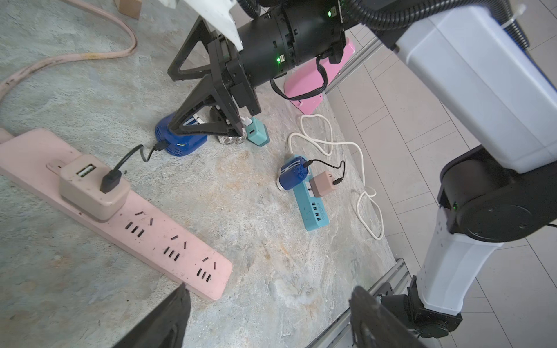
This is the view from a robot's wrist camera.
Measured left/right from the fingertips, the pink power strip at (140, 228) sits 13.7 centimetres left.
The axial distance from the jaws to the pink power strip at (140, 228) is 10.0 centimetres.
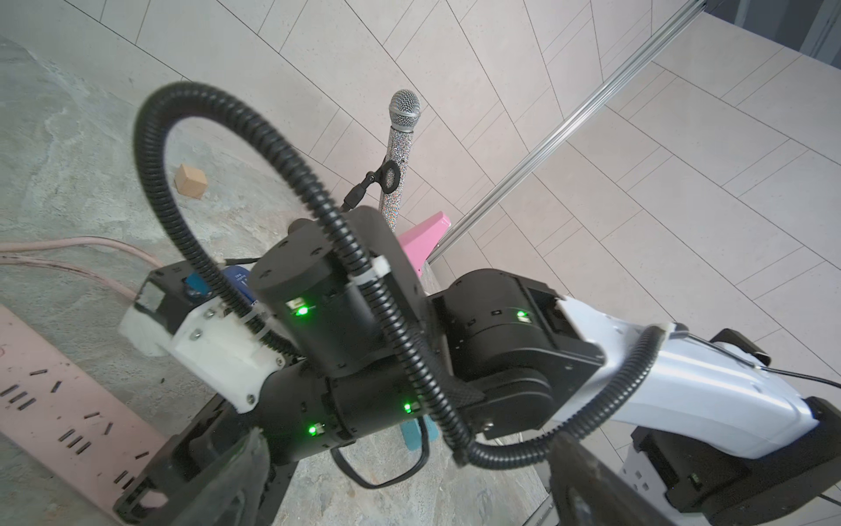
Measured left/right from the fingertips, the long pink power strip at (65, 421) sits 23.9 centimetres left.
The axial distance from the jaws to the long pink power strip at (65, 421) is 7.8 centimetres.
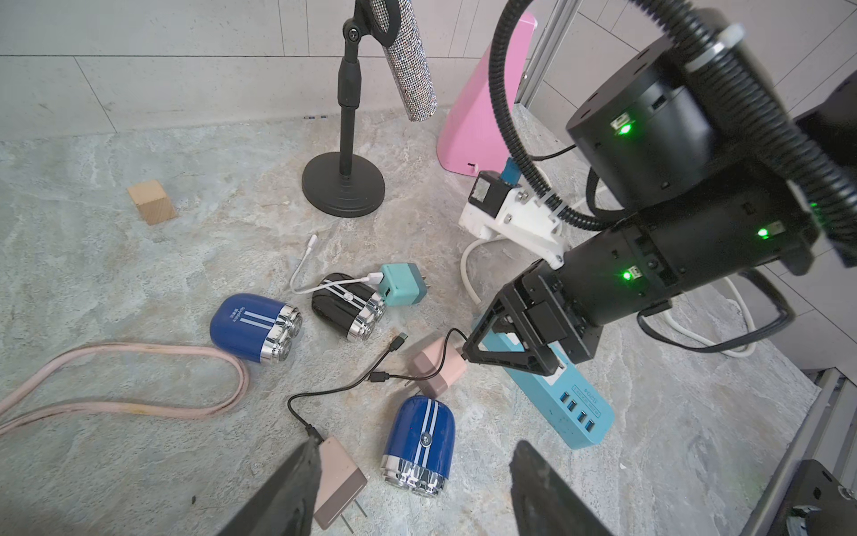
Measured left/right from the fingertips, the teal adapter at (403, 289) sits 1.4 centimetres left.
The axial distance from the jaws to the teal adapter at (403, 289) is 22.7 centimetres.
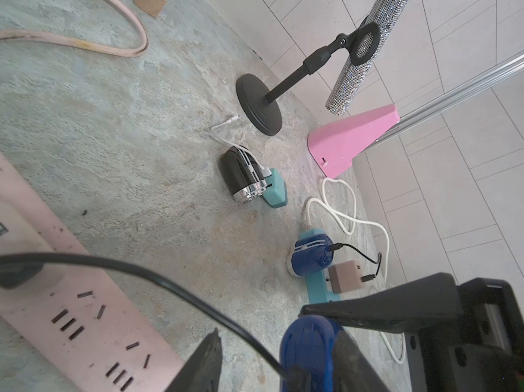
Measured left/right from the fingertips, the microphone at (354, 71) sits 12.5 centimetres right.
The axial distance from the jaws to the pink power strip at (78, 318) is 4.4 centimetres.
